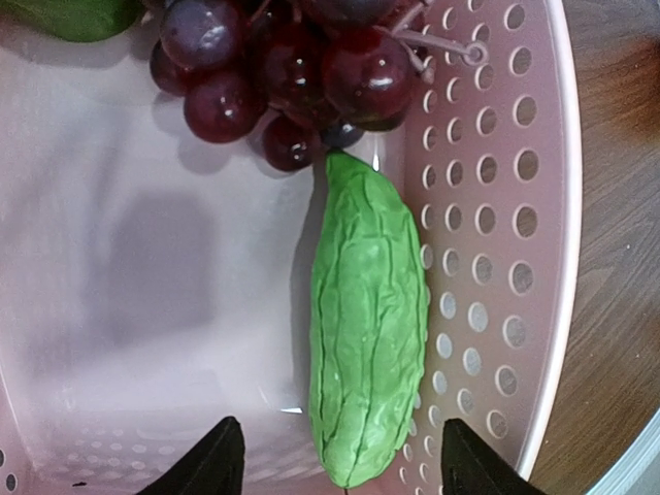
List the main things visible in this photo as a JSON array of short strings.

["pink basket with round holes", "bunch of dark red grapes", "bumpy green vegetable", "part of a dark green item", "black gripper fingers", "brown wood-grain surface"]

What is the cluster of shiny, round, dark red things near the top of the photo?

A bunch of grapes

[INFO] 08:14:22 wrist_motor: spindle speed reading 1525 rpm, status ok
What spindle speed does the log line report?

The log line reports a spindle speed of 1525 rpm.

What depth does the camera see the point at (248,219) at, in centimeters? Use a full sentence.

The point at (248,219) lies at roughly 12.7 cm from the camera.

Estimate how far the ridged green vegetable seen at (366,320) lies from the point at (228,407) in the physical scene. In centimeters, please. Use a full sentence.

The straight-line distance between the point at (228,407) and the ridged green vegetable seen at (366,320) is 7.7 cm.

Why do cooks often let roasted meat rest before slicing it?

Resting helps the meat hold on to its juices, so less runs out when it is cut.

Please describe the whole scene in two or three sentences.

The camera looks down into a pale pink basket with round holes in its side, resting by a brown wood-grain surface. Inside are a bunch of dark red grapes and a long, bumpy green vegetable, with part of a darker green item at the top left. The tips of two black gripper fingers show at the bottom edge.

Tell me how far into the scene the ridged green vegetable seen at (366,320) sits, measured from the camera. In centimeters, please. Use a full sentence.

The distance from the camera to the ridged green vegetable seen at (366,320) is 10.4 cm.

